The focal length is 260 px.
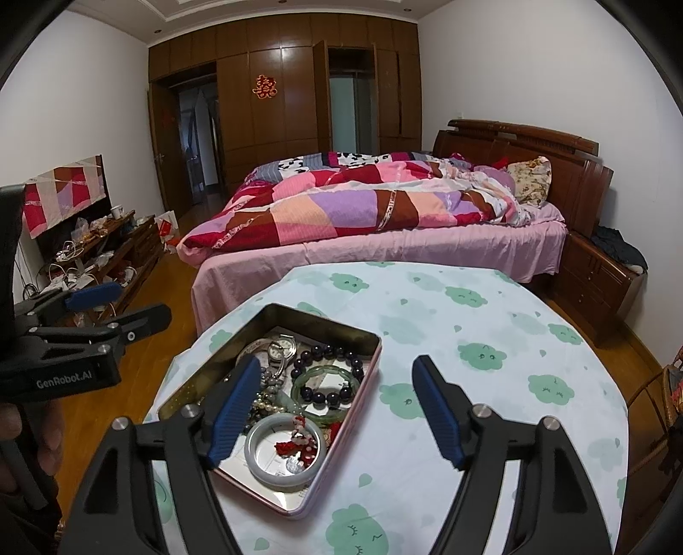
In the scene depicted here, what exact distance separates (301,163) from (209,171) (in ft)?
11.13

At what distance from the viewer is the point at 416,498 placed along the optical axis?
0.527 ft

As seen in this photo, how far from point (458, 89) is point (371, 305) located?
120.37 inches

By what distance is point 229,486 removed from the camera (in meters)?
0.16

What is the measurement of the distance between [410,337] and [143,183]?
10.505 feet

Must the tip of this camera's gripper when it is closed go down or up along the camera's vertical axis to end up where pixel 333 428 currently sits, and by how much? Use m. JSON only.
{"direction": "down", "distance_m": 0.090}

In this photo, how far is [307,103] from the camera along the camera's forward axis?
259.1cm

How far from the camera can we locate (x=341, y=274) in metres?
0.45

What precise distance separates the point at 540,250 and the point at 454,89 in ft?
7.53

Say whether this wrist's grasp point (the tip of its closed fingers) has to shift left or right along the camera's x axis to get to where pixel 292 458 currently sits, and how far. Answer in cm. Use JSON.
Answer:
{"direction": "left", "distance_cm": 3.8}

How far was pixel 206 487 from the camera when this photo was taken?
0.04 m

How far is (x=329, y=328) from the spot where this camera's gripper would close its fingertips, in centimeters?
17.1

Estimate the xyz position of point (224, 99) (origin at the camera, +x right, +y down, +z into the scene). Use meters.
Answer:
(-1.321, -2.320, 2.320)

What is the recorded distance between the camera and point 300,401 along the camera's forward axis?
24.0 centimetres

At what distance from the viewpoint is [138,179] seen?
2.10 metres

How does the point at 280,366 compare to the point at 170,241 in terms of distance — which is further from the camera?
the point at 170,241

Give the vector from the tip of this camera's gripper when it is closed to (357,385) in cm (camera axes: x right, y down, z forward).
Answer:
(2.2, 5.4, 11.1)

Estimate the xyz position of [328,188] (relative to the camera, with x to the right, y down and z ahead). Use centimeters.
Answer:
(-2.4, -43.8, 106.2)

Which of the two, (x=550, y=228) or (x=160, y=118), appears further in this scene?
(x=160, y=118)

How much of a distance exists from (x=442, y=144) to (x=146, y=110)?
350.7 centimetres

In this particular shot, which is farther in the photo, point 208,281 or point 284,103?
point 284,103

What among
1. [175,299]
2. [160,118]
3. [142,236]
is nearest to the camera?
[175,299]

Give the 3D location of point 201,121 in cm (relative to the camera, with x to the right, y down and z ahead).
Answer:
(-238.1, -307.1, 353.3)

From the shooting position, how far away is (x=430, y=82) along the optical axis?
2.40 m

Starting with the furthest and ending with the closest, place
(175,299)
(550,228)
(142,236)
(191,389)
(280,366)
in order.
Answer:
(142,236) → (175,299) → (550,228) → (280,366) → (191,389)

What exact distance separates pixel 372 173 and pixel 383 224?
0.40 metres

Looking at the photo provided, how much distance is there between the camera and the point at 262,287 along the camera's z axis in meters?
0.91
